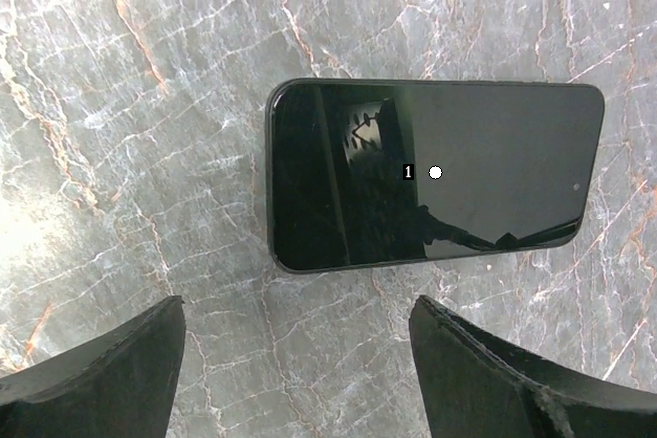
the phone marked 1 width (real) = 0.072 metres
